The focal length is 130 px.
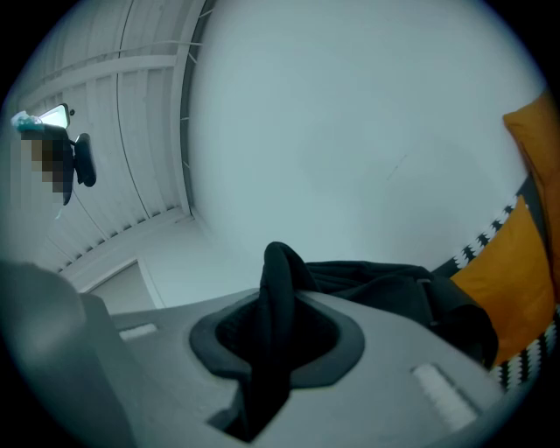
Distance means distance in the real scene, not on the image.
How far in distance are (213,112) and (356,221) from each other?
1175 millimetres

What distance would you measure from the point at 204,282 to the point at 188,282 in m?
0.189

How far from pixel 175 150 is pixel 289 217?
1456mm

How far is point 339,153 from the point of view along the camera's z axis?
419mm

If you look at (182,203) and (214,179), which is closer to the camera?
(214,179)

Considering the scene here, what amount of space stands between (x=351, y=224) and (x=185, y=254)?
183.1cm

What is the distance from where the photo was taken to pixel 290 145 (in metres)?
0.526

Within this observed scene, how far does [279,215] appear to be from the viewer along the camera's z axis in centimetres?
74.0

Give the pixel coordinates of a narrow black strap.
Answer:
[278, 288]

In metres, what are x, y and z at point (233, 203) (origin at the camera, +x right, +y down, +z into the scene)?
(-0.388, -0.166, 1.017)

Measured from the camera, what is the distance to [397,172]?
1.054ft

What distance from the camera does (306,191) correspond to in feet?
1.877

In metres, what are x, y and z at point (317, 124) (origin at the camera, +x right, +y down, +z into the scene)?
(0.132, -0.371, 0.417)

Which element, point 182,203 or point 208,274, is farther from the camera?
point 182,203

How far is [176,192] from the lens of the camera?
1.603 meters

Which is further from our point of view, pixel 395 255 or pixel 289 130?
pixel 289 130

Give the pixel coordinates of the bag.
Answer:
(395, 288)

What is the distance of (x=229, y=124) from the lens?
2.302 ft

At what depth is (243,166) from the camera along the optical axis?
0.775 metres
